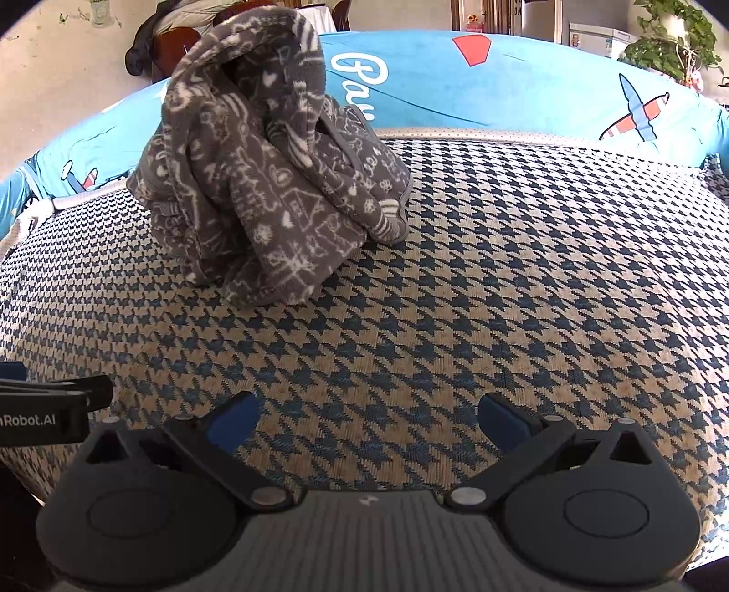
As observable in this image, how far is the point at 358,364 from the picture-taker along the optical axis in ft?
0.679

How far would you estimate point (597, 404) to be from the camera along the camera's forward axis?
0.546 ft

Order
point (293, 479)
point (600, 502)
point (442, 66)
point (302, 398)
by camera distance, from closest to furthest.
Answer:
point (600, 502) → point (293, 479) → point (302, 398) → point (442, 66)

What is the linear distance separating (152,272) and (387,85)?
0.411m

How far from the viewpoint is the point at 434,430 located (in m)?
0.173

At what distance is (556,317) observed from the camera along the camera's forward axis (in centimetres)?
21.4

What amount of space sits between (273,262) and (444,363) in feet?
0.384

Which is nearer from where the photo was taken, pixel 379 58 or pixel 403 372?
pixel 403 372

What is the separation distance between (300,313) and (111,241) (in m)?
0.361

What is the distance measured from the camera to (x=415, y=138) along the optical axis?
443mm

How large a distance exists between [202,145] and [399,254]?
0.175 metres

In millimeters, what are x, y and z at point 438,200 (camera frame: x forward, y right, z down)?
(326, 72, -118)

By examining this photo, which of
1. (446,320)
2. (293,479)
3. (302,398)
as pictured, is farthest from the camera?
(446,320)

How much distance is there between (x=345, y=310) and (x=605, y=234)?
267 mm

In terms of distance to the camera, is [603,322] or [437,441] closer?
[437,441]

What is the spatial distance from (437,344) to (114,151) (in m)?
0.732

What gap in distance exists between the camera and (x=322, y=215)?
229mm

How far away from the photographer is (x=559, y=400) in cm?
17.3

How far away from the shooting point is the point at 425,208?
316 mm

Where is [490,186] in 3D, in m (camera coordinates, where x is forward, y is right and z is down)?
(0.336, 0.134, -0.142)

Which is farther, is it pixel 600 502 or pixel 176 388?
pixel 176 388

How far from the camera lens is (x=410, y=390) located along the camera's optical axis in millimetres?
191

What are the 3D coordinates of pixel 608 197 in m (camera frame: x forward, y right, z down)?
(0.310, 0.287, -0.141)
